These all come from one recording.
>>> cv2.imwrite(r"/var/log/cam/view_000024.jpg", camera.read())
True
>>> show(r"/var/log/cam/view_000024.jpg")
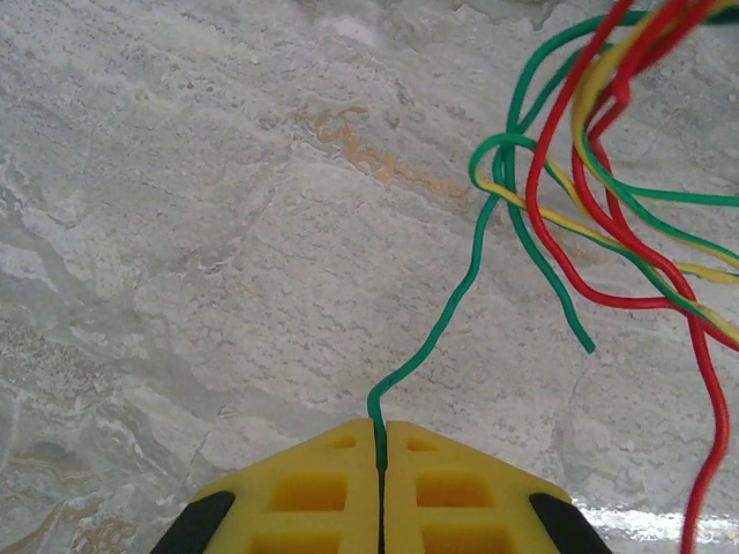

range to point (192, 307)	0.172 m
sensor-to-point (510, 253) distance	0.163 m
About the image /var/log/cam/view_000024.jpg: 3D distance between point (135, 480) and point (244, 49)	0.171 m
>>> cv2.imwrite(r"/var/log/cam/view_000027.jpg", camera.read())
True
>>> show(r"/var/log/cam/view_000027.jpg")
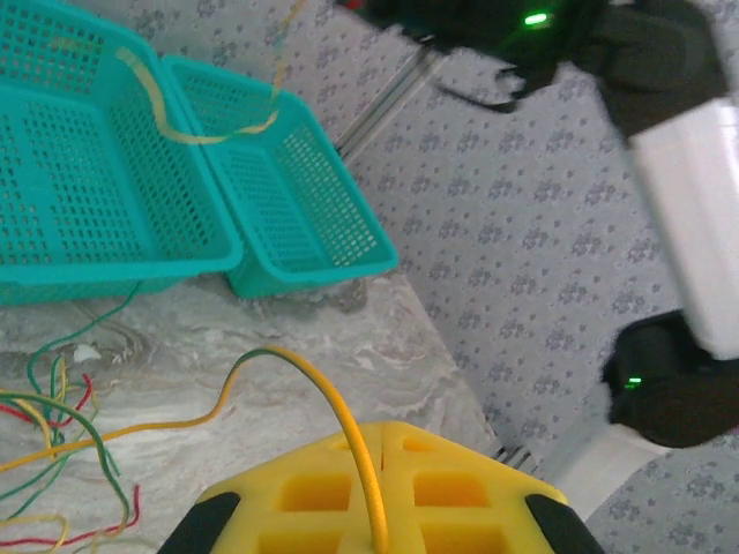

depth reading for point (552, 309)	0.801 m
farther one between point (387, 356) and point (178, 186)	Point (387, 356)
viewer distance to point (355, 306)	0.725 m
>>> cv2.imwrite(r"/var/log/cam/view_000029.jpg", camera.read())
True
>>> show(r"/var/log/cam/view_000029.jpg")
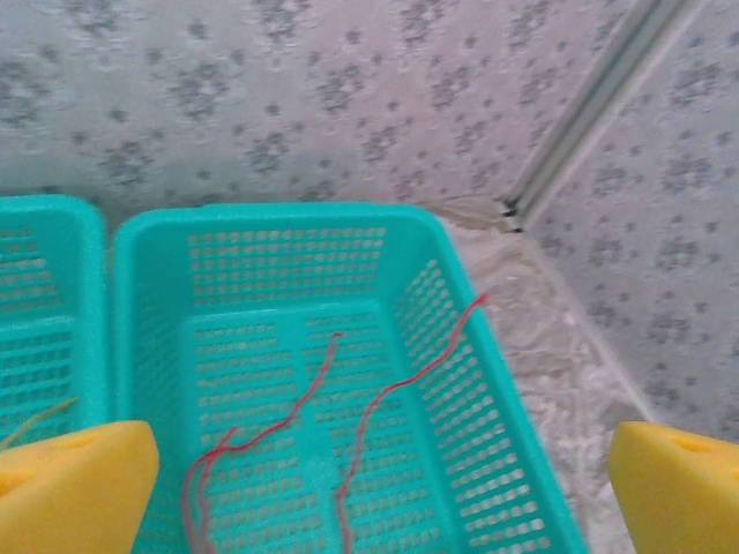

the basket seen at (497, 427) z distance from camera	0.324 m
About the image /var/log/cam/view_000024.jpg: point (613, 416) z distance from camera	0.157 m
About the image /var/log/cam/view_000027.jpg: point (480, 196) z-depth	0.870 m
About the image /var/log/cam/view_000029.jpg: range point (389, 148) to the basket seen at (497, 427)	0.293 m
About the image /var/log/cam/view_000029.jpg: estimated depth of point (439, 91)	0.436 m
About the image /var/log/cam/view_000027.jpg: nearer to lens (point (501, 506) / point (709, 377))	Point (501, 506)
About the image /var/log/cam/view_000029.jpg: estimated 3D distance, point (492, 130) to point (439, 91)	0.109 m
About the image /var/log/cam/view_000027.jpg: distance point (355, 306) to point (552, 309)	0.355 m
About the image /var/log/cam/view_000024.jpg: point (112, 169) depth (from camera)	0.177 m
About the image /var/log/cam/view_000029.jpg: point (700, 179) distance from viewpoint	0.454 m
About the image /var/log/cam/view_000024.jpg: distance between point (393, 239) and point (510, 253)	0.043 m
